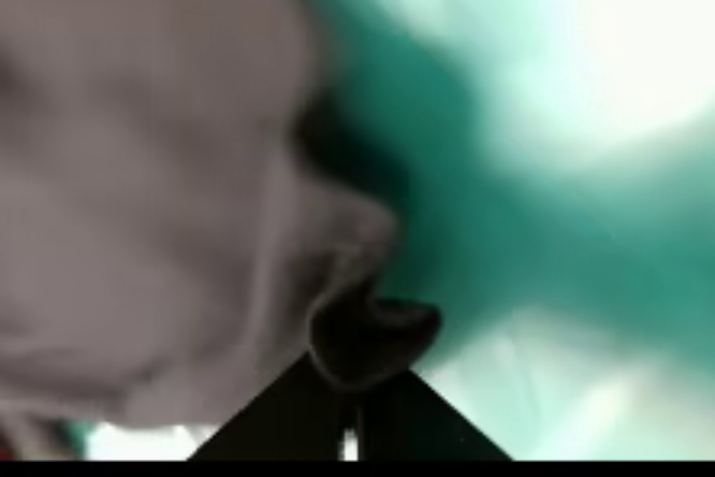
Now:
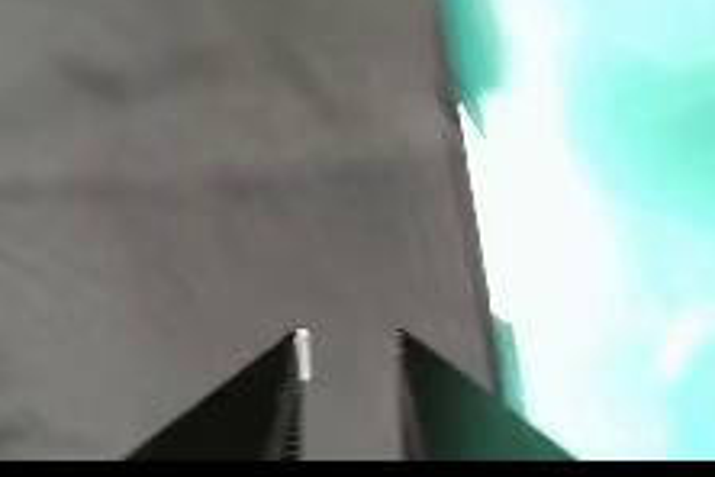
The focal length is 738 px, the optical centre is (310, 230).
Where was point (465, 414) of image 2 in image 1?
on the gripper
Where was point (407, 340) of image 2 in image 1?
on the gripper
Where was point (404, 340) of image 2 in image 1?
on the gripper
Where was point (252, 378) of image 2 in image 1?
on the gripper
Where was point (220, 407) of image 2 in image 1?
on the gripper
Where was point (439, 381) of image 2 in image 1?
on the gripper
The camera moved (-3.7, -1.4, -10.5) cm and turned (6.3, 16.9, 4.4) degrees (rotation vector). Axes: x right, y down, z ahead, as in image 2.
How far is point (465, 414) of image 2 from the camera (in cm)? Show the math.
In image 1: it moves with the camera, so can't triangulate
Depth by eye ≈ 11.8 cm
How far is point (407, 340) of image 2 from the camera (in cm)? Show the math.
In image 1: it moves with the camera, so can't triangulate
Depth by eye ≈ 15.6 cm
